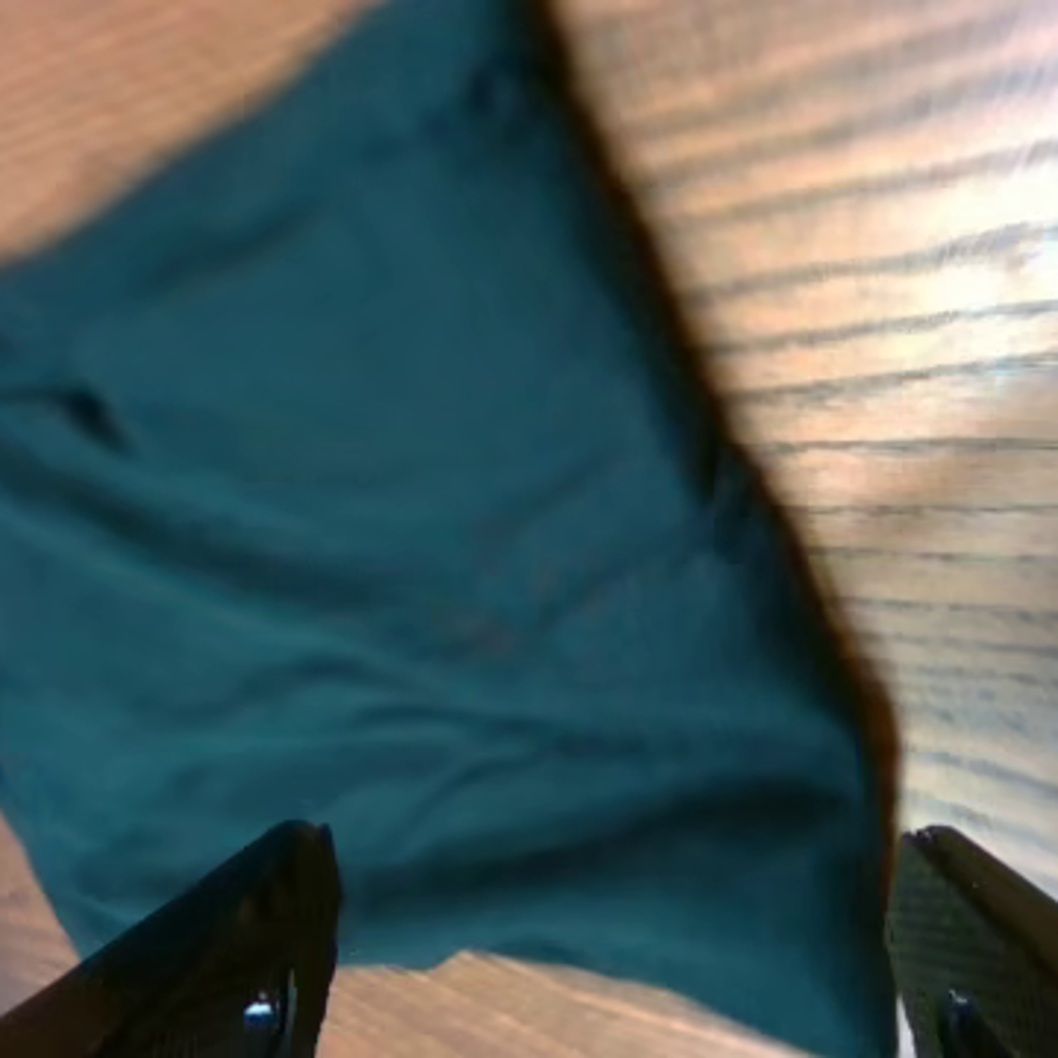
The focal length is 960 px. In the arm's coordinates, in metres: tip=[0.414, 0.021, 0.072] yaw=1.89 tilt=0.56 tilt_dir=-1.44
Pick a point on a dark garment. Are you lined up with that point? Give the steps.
Dark garment: at (336, 512)
Spot straight below the gripper: (869, 600)
Error right in the picture ≈ -0.115 m
Error up in the picture ≈ -0.002 m
Picture right, in the arm's axes = (cos(yaw), sin(yaw)) = (cos(1.89), sin(1.89)) = (-0.314, 0.949)
Picture up, in the arm's axes = (-sin(yaw), cos(yaw)) = (-0.949, -0.314)
Move = error right × picture right + error up × picture up = -0.115 × (-0.314, 0.949) + (-0.002) × (-0.949, -0.314) = (0.038, -0.109) m
Target = tip + move = (0.414, 0.021) + (0.038, -0.109) = (0.452, -0.088) m
Distance to move = √(0.038² + (-0.109)²) = 0.115 m
Lined up (within 0.02 m)? 0.115 ≥ 0.02, so no
